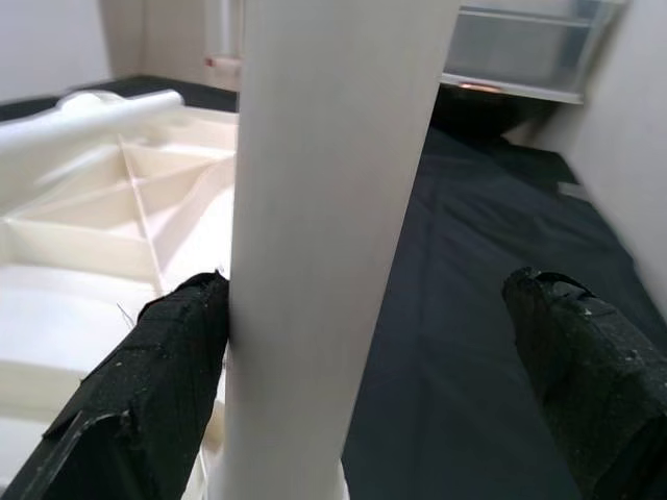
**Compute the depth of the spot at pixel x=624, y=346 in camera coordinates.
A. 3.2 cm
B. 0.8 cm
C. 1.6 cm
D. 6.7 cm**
D

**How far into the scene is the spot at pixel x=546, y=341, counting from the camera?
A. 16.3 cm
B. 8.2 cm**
B

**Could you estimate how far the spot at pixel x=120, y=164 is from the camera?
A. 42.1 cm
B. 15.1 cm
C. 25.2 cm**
A

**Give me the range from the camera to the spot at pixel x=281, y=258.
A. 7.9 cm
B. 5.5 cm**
A

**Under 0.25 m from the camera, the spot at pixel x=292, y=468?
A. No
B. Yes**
B

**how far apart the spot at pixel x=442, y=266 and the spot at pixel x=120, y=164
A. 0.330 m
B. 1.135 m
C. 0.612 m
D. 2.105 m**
A

